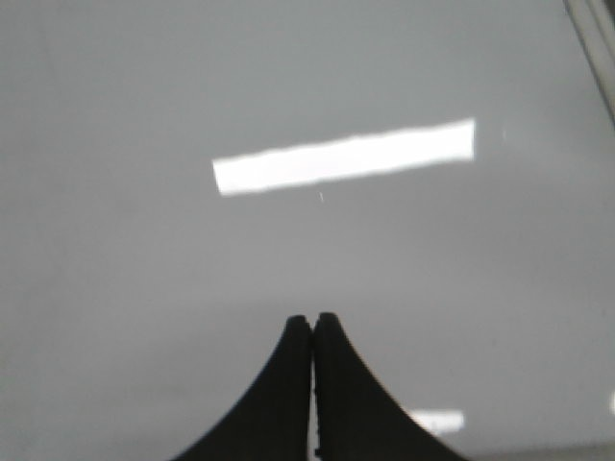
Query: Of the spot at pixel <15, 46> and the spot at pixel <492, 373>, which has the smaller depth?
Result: The spot at pixel <492, 373>
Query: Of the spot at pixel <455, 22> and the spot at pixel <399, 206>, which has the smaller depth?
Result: The spot at pixel <399, 206>
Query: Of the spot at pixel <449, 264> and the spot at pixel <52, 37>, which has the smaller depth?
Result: The spot at pixel <449, 264>
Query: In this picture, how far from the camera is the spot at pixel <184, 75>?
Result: 281 millimetres
